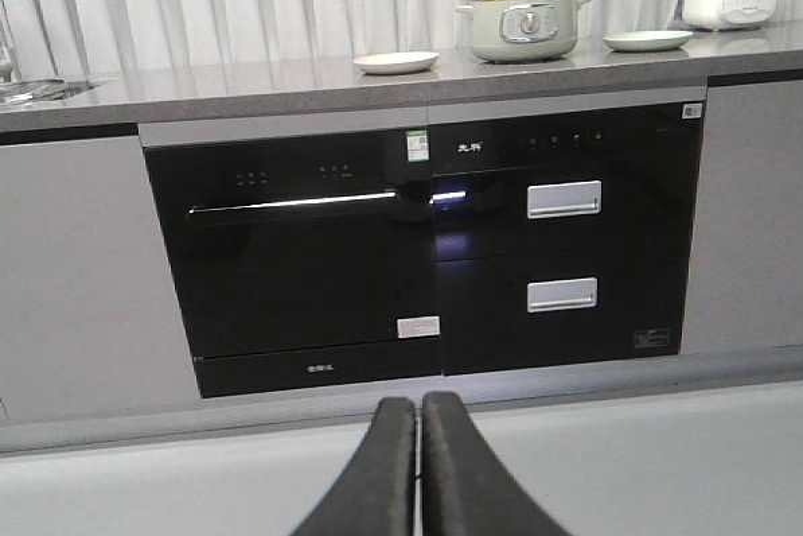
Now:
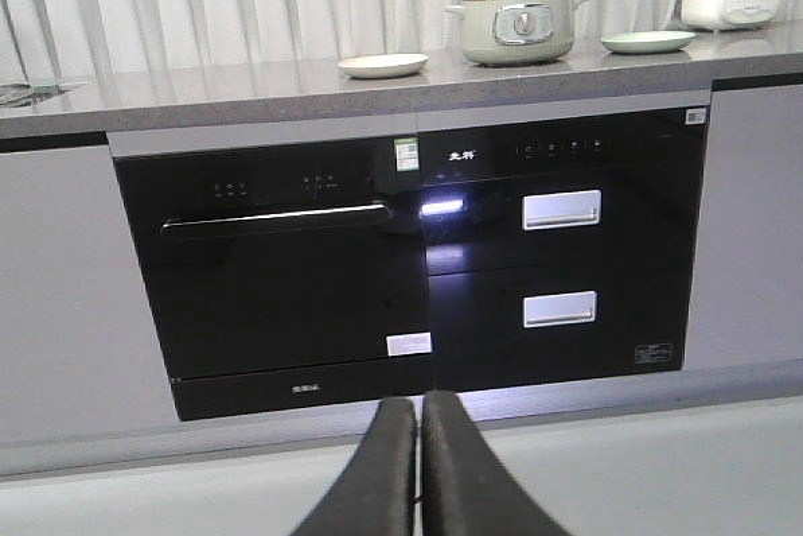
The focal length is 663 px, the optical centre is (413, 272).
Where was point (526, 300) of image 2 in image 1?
[530, 286]
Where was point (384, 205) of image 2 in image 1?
[395, 194]
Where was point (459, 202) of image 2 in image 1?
[466, 192]
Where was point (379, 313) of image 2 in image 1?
[390, 300]
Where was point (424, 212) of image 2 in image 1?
[433, 201]
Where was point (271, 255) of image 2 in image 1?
[288, 240]
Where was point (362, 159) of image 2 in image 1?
[375, 150]
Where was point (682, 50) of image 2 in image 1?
[681, 48]
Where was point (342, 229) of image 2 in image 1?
[356, 217]
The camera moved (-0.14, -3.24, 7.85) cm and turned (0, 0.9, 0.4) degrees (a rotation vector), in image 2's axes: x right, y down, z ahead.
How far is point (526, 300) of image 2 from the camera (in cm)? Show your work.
Same point in image 1: (530, 286)
Lens distortion: small
Without the rotation = (530, 286) rotated by (0, -0.9, -0.4) degrees = (519, 285)
Parallax in y = 285 - 300 = -15 px
Pixels from centre = 285 - 272 = 13 px
Depth = (focal length · move down - pixels from centre · move ahead) / parallax = (663 · (-3.24) - 13 · 7.85) / (-15) = (-2148.12 - 102.05) / (-15) = -2250.17 / (-15) = 150.0 cm
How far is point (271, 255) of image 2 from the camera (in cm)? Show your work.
Same point in image 1: (288, 240)
Lens distortion: small
Without the rotation = (288, 240) rotated by (0, -0.9, -0.4) degrees = (277, 241)
Parallax in y = 241 - 255 = -14 px
Pixels from centre = 241 - 272 = -31 px
Depth = (focal length · move down - pixels from centre · move ahead) / parallax = (663 · (-3.24) - (-31) · 7.85) / (-14) = (-2148.12 - (-243.35)) / (-14) = -1904.77 / (-14) = 136.1 cm
